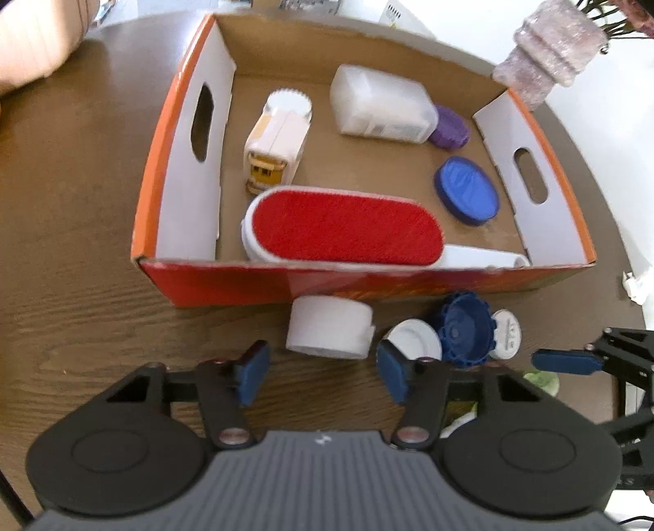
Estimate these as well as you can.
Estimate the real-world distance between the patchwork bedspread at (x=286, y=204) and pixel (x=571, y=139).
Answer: I can't see the patchwork bedspread here.
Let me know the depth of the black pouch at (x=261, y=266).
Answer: I don't see any black pouch in this image.
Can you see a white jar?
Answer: Yes.
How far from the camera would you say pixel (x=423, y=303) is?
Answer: 208 mm.
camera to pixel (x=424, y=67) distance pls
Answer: 244 mm.
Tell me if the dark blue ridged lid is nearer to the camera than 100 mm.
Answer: No.
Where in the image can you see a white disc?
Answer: (x=507, y=333)
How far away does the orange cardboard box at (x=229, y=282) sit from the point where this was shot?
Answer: 128 mm.
